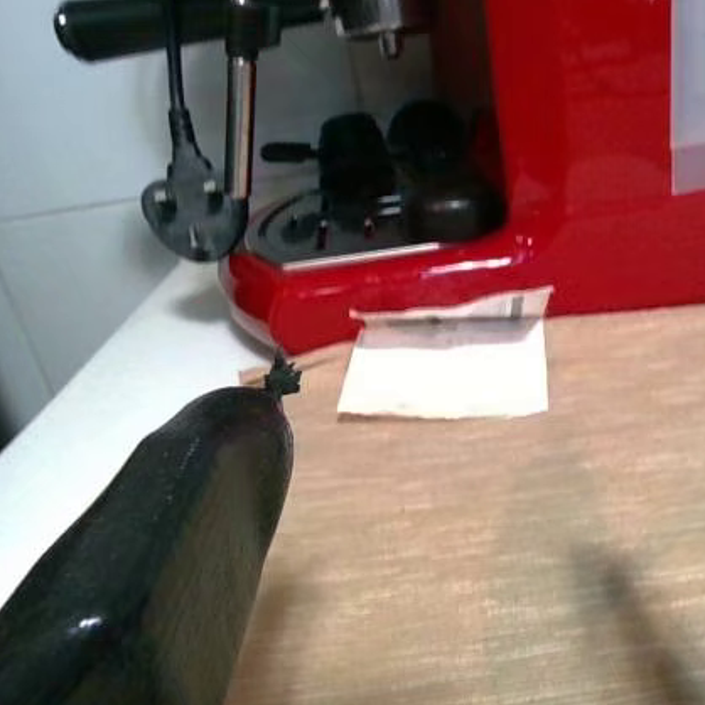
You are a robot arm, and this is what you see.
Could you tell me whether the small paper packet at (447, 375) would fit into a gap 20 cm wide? Yes
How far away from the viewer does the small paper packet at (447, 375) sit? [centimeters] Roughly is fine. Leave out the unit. 26
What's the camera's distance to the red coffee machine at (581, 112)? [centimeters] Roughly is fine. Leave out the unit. 27
